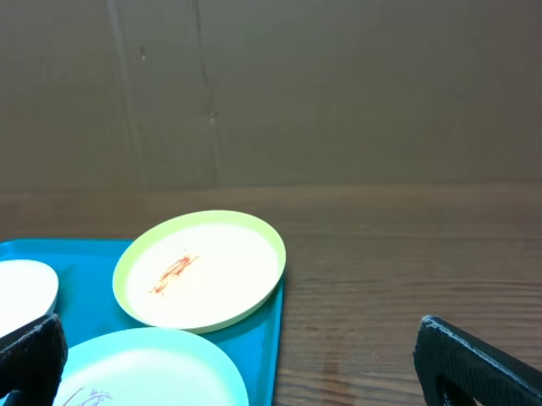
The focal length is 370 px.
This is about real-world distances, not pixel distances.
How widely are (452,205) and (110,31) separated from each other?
1.878ft

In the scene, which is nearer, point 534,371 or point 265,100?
point 534,371

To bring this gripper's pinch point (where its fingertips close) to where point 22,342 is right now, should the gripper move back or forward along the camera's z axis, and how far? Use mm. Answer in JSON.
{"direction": "back", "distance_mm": 22}

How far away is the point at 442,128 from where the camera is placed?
56.6cm

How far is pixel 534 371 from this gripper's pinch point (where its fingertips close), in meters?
0.06

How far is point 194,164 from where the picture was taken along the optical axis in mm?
632

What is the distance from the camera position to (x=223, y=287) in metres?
0.38

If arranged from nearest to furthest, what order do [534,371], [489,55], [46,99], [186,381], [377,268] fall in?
[534,371] < [186,381] < [377,268] < [489,55] < [46,99]

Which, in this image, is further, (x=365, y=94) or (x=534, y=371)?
(x=365, y=94)

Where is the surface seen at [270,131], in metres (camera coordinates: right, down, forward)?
(-0.002, -0.116, 0.595)

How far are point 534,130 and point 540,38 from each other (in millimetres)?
123

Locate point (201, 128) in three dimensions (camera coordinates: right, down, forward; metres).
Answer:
(-0.116, -0.125, 0.603)

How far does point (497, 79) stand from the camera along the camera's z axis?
53.1cm

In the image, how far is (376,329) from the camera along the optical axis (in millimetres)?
334

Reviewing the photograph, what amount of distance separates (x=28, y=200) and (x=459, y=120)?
2.430ft

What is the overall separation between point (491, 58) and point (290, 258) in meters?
0.39

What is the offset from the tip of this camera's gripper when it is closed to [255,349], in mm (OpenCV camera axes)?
(-5, 92, 222)

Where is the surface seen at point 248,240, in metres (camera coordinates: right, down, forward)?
(-0.027, 0.044, 0.429)

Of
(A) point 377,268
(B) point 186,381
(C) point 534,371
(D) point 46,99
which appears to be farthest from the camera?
(D) point 46,99

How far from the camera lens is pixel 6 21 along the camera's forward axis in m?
0.56

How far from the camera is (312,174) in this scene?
61.8cm

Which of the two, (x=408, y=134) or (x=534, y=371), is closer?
(x=534, y=371)

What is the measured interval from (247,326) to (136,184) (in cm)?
42.3

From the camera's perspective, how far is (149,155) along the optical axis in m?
0.63

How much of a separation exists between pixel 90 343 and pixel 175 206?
30.8 centimetres

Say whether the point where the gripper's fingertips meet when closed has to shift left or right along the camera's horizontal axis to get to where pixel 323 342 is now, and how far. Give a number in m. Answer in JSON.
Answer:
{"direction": "right", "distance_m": 0.054}

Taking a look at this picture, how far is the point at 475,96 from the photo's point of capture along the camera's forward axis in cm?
54.3
